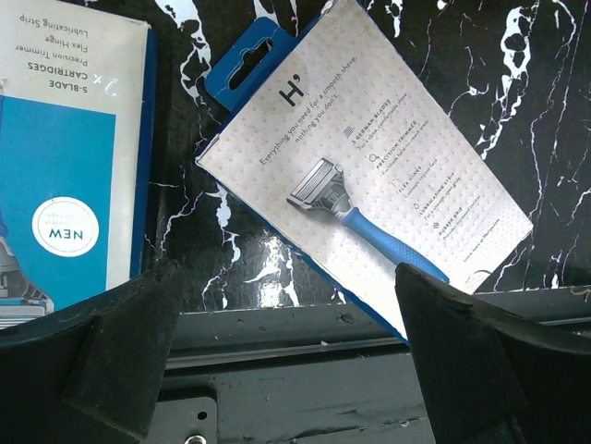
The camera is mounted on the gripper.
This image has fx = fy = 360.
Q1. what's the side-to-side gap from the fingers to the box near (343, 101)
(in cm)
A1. 2.5 centimeters right

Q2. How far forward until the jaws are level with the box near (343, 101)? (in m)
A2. approx. 0.085 meters

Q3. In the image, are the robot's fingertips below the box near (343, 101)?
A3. yes

